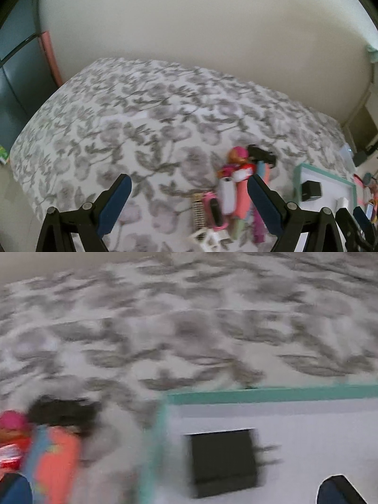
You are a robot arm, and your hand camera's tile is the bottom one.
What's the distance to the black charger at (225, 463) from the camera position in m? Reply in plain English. It's 0.230 meters away.
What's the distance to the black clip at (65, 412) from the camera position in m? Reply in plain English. It's 0.302 meters away.
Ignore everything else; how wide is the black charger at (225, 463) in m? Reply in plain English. I'd estimate 0.048 meters.
